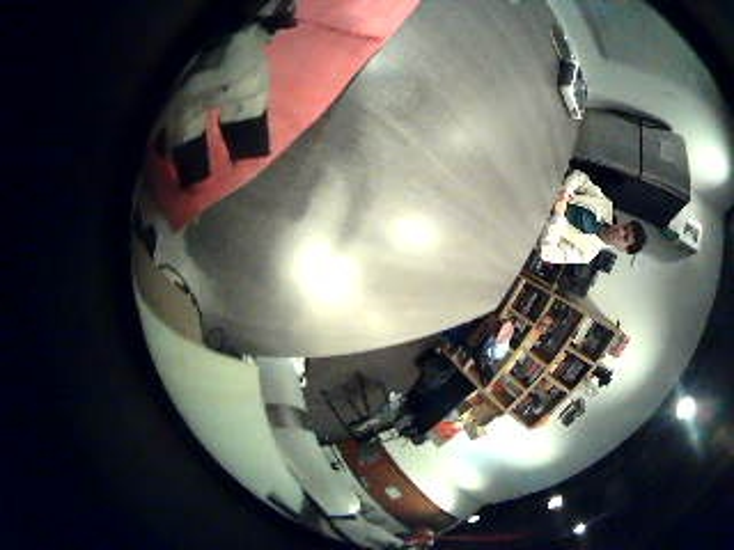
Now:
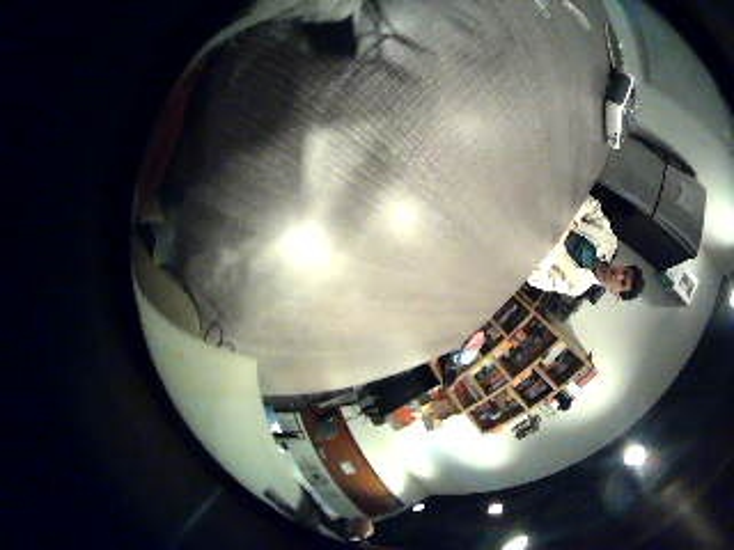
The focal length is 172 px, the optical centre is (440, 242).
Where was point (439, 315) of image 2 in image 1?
[483, 242]
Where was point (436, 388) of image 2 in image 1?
[474, 393]
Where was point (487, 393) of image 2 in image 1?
[526, 386]
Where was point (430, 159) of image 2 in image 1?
[473, 125]
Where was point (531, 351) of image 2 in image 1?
[560, 333]
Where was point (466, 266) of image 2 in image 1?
[495, 196]
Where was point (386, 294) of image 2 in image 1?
[457, 204]
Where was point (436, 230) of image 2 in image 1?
[479, 162]
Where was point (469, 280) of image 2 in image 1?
[498, 211]
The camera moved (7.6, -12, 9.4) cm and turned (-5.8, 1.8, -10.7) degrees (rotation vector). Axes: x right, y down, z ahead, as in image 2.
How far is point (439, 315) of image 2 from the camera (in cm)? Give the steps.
Match in image 1: (483, 242)
Lens distortion: small
Without the rotation = (483, 242) rotated by (5.8, -1.8, 10.7) degrees = (478, 232)
Parallax in y = 232 - 315 = -83 px
Pixels from centre = 232 - 242 = -10 px
Depth = (focal length * move down - pixels from centre * move ahead) / parallax = (172 * (-12) - (-10) * 9.4) / (-83) = (-2064 - (-94)) / (-83) = -1970 / (-83) = 23.7 cm
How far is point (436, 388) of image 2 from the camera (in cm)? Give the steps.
Match in image 1: (474, 393)
Lens distortion: too large to triangulate
Depth: about 181.6 cm
